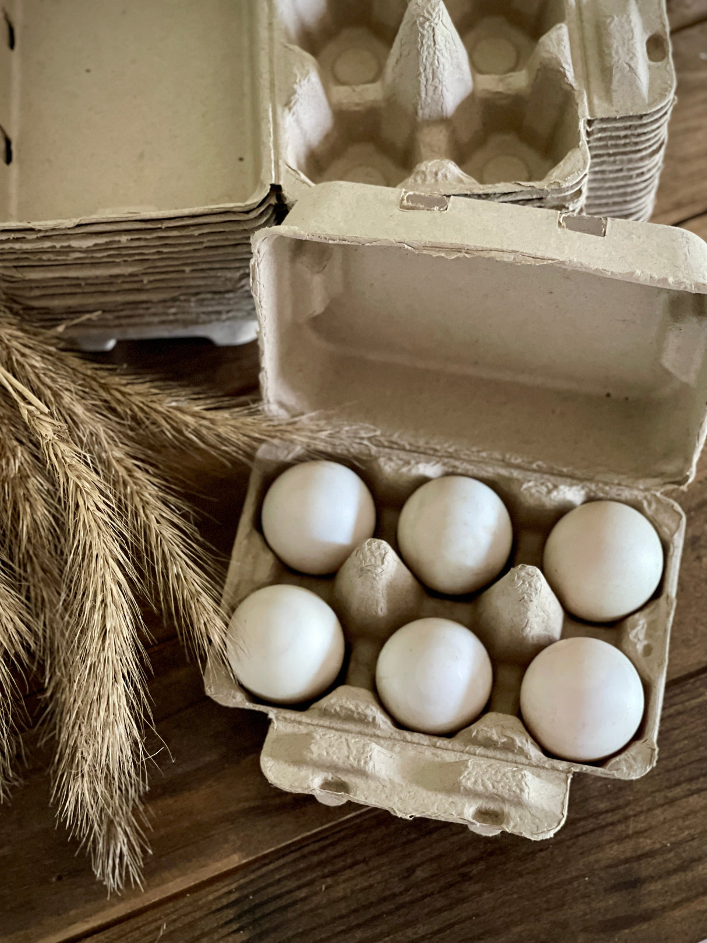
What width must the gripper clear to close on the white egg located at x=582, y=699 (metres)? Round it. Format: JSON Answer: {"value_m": 0.04}
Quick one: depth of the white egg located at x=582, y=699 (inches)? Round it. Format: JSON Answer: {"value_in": 18}
